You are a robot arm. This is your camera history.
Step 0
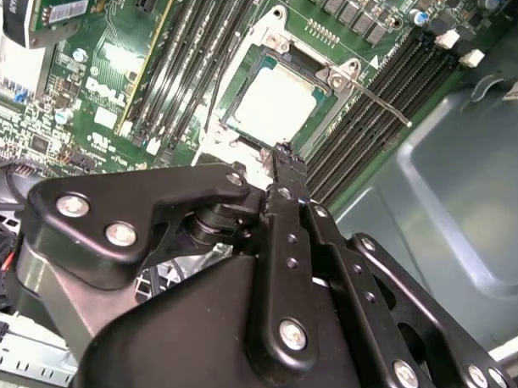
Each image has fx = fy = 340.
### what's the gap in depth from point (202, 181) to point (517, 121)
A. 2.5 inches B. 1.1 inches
A. 2.5 inches

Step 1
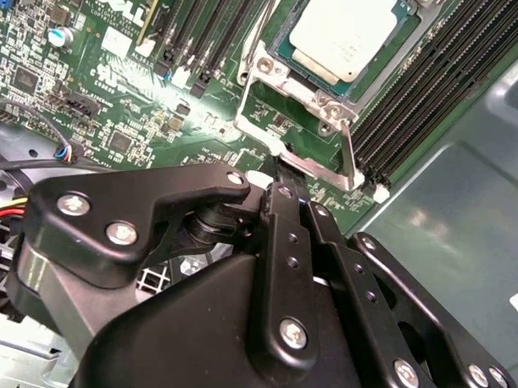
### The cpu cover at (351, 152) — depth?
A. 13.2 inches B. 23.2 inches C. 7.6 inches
C. 7.6 inches

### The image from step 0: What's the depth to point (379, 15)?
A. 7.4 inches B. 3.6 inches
A. 7.4 inches

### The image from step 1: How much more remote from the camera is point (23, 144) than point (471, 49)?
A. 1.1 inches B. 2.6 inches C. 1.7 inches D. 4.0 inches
C. 1.7 inches

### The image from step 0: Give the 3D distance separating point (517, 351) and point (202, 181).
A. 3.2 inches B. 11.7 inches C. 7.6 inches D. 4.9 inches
D. 4.9 inches

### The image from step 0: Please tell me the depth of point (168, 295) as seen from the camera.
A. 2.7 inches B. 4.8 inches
A. 2.7 inches

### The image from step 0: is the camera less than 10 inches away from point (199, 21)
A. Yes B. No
A. Yes

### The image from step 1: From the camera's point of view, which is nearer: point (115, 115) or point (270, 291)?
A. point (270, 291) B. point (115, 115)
A. point (270, 291)

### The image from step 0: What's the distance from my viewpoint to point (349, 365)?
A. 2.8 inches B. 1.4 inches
A. 2.8 inches

